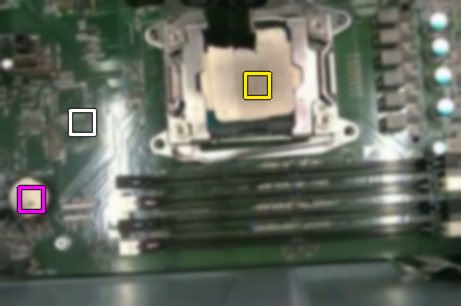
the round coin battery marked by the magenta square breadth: 2 centimetres
